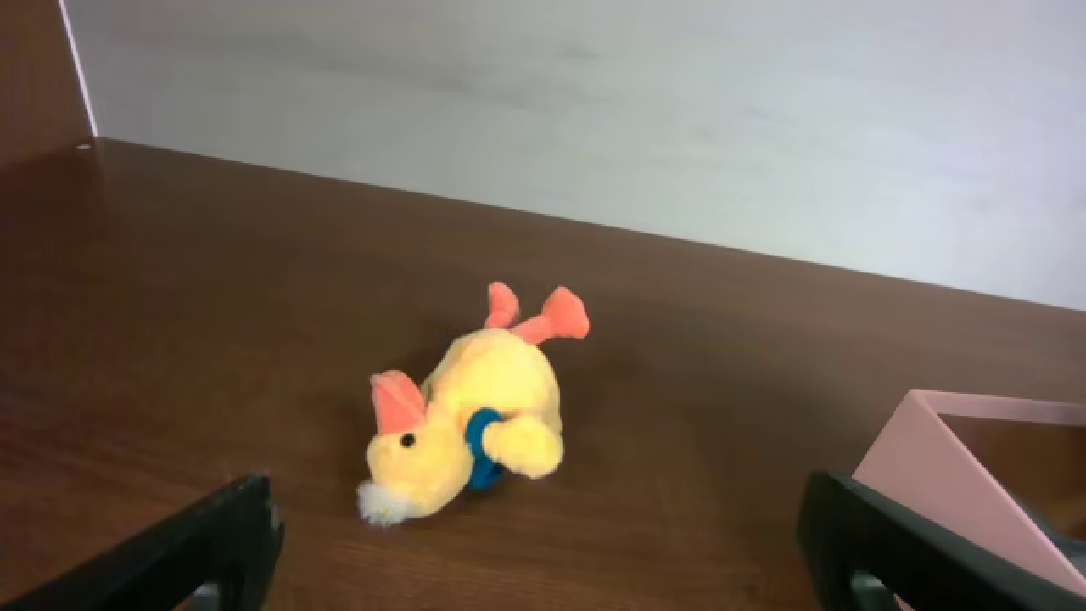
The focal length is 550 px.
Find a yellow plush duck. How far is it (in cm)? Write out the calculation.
Location: (469, 426)
Edge pixels: (372, 395), (559, 416)
Size in the image = √((559 - 372)² + (416 - 395)²) = 188 px
True size ≈ 9.6 cm
Depth = focal length × true size / size in the image = 550 × 9.6 / 188 = 28.1 cm
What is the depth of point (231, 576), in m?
0.082
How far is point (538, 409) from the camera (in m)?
0.286
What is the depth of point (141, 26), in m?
0.577
